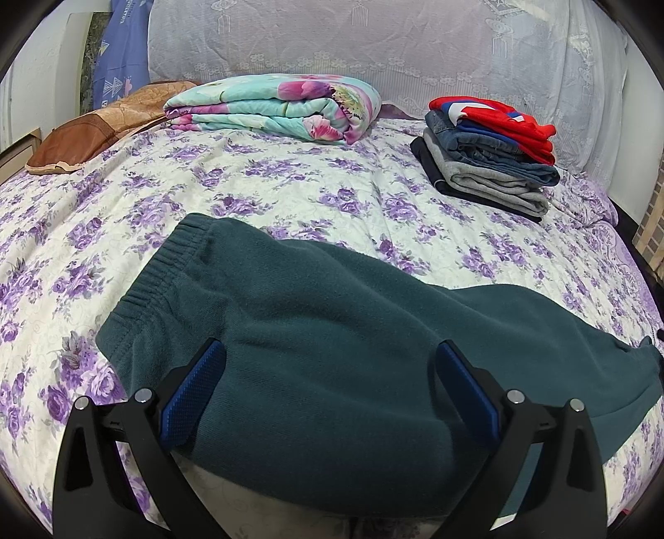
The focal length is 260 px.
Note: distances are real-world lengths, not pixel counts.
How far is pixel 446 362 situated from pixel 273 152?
34.6cm

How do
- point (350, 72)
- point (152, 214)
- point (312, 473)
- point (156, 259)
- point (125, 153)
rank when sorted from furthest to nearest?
1. point (350, 72)
2. point (125, 153)
3. point (152, 214)
4. point (156, 259)
5. point (312, 473)

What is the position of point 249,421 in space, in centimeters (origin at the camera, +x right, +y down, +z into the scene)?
(-3.0, 5.5, 8.0)

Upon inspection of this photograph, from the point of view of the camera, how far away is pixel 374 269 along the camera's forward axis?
0.138 meters

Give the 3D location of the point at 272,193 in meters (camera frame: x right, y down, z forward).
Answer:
(-0.056, -0.076, 0.235)

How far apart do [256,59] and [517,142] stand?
0.799m

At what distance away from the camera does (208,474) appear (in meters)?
0.064

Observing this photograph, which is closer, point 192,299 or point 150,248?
point 192,299

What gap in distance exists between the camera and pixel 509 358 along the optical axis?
0.366 ft

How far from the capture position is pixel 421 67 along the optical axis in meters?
0.555

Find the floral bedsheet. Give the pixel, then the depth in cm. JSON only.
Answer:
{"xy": [290, 178], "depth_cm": 26.1}

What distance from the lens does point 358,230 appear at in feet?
0.674

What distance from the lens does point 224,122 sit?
40.3cm

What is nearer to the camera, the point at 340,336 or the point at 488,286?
the point at 340,336

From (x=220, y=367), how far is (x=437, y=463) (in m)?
0.097

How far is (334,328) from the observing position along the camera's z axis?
108mm

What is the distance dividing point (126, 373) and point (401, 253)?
213mm

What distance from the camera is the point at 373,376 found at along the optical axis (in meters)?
0.098
